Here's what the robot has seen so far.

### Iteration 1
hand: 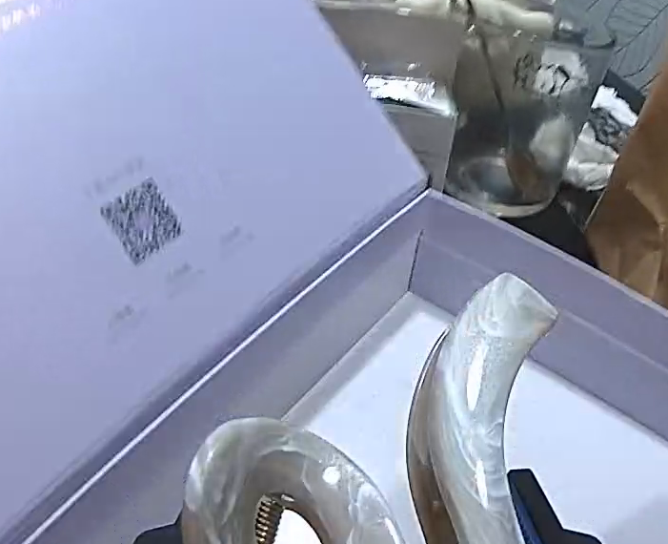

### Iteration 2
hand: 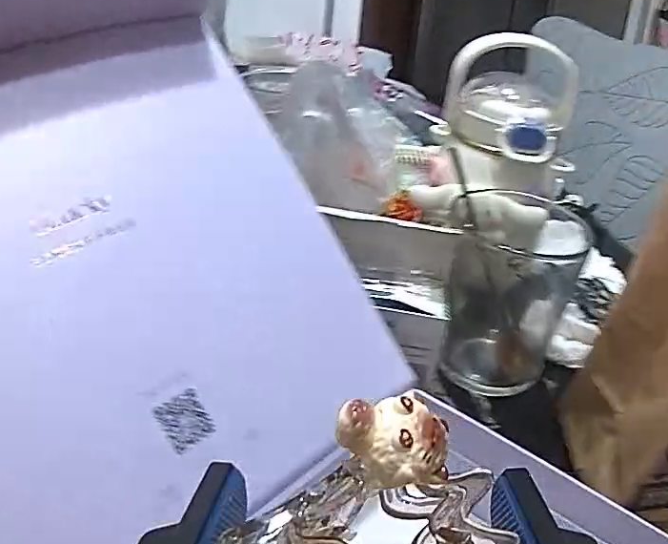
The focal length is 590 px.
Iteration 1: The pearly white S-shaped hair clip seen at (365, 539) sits 8.9cm from the camera.

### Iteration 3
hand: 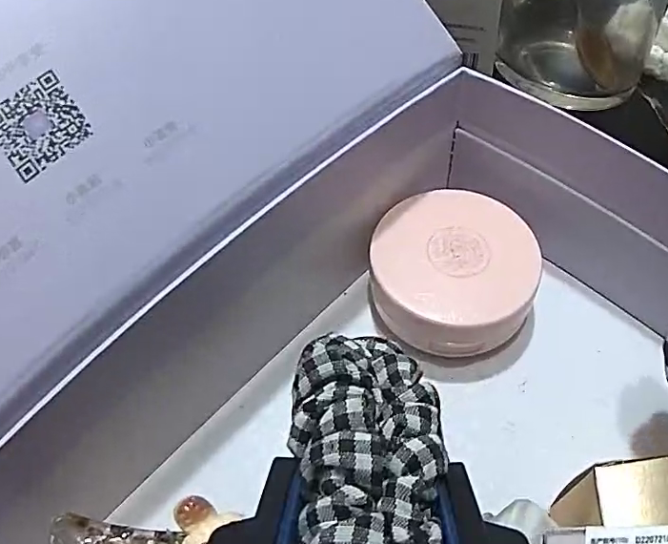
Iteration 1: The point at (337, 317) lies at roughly 21.0cm from the camera.
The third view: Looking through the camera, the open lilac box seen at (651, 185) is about 14.1cm away.
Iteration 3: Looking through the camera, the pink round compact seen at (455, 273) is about 15.9cm away.
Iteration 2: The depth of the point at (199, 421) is 20.8cm.
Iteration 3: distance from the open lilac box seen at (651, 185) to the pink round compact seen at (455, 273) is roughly 6.0cm
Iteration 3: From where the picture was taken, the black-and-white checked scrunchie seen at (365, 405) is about 11.1cm away.
